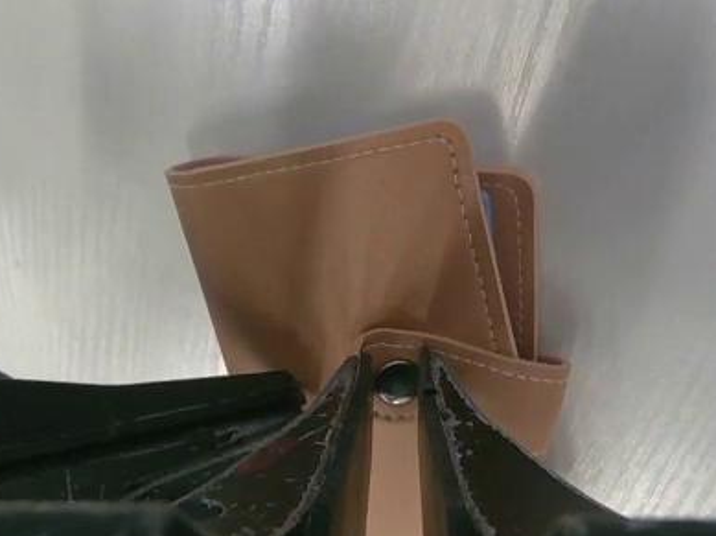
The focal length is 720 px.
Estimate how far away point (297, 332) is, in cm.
15.9
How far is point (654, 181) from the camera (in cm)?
13.1
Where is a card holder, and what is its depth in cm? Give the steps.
Location: (337, 249)
Opposite edges: (217, 332), (537, 279)
Size in the image = sqrt((537 - 217)**2 + (332 - 279)**2) = 324 px
True size ~ 7.3 cm
Depth = focal length * true size / size in the image = 720 * 7.3 / 324 = 16.2 cm
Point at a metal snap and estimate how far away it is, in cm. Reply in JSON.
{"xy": [396, 384], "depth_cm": 15.4}
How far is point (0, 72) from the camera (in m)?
0.181
